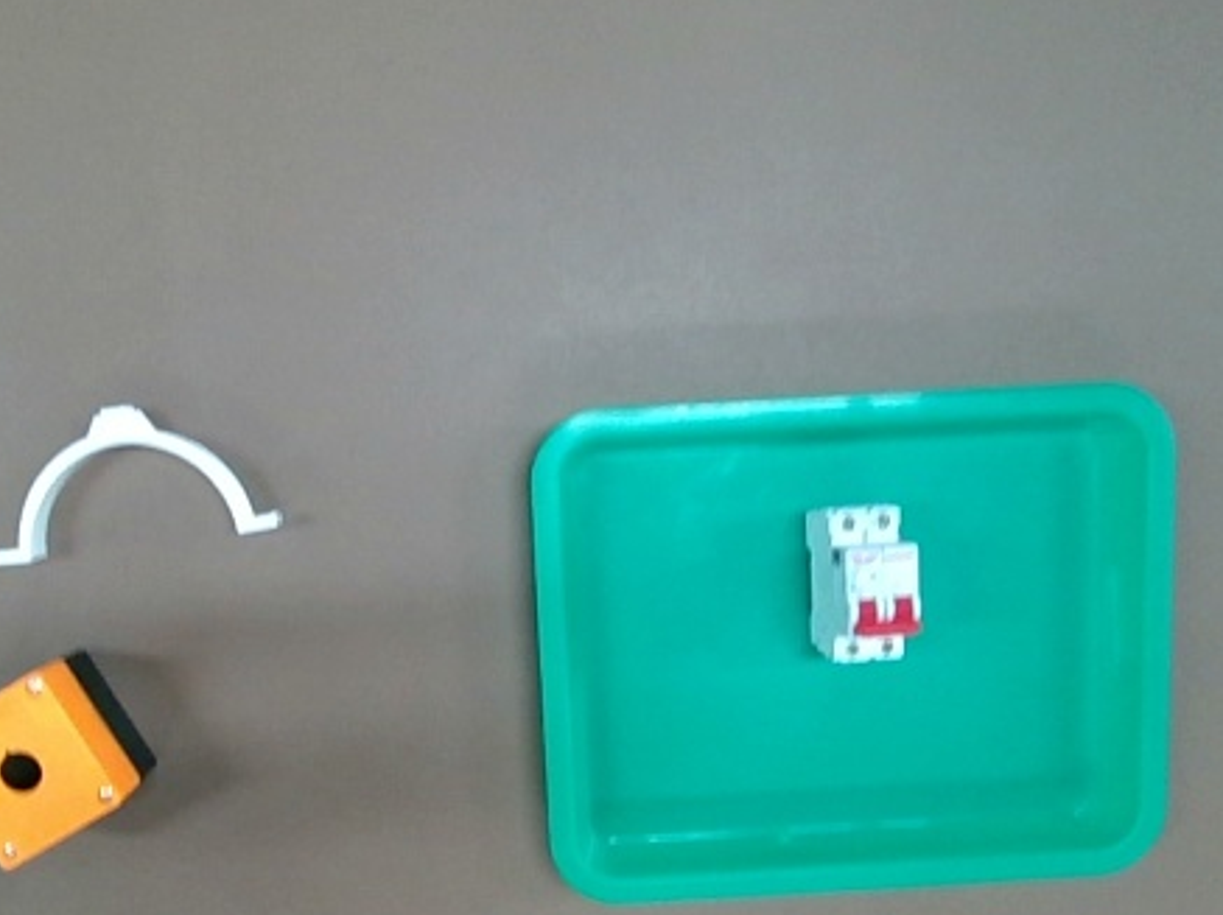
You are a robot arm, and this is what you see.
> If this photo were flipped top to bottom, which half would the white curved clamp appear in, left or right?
left
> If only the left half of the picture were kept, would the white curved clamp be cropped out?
no
